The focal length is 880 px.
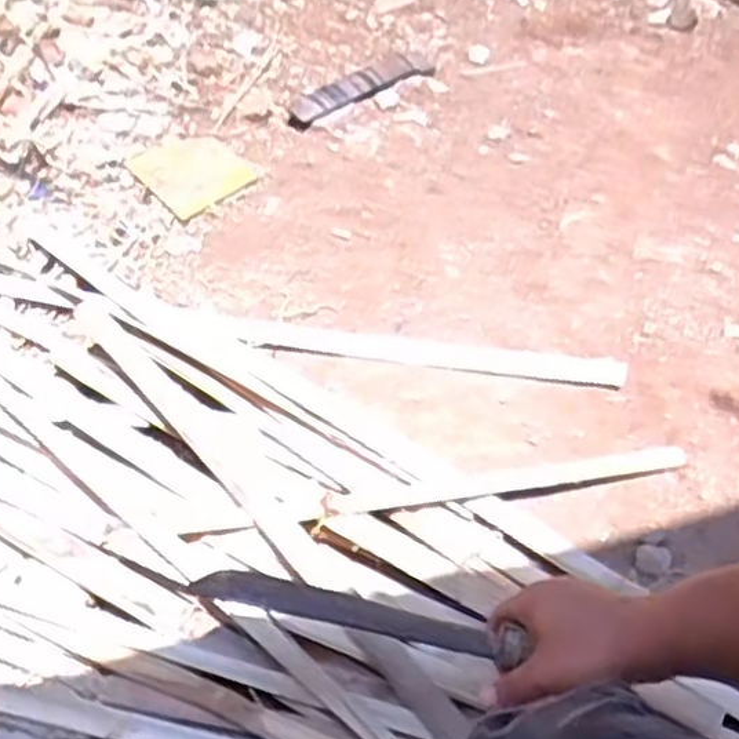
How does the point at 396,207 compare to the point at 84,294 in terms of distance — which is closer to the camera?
the point at 84,294

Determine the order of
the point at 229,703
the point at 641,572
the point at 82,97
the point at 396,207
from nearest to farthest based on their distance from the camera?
1. the point at 229,703
2. the point at 641,572
3. the point at 396,207
4. the point at 82,97

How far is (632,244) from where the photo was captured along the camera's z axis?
3.370 feet

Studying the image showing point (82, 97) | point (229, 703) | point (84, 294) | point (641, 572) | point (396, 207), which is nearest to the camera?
point (229, 703)

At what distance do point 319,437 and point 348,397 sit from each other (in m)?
0.060

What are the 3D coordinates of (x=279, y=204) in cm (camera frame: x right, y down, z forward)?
(-11.8, -21.5, 114.6)

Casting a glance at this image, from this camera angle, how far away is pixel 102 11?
1494mm

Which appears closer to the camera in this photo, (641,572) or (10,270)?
(641,572)

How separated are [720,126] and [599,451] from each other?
56.4 centimetres

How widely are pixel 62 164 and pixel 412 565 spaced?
766mm

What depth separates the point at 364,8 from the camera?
1.473m

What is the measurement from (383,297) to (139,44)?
0.709 meters

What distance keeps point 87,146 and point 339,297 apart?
48.1 centimetres

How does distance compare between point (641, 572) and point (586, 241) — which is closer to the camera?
point (641, 572)

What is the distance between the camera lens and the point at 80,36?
4.694 ft

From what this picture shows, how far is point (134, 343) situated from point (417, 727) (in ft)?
1.629

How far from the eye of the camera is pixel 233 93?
4.316ft

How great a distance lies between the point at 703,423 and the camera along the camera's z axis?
0.875 m

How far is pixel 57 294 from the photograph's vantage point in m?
1.016

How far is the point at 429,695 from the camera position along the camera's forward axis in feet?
2.290

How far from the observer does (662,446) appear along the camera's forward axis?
86.3 centimetres

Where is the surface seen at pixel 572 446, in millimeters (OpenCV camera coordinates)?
(201, 76, 876)

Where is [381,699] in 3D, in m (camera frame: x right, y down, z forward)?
(0.009, 0.260, 0.700)
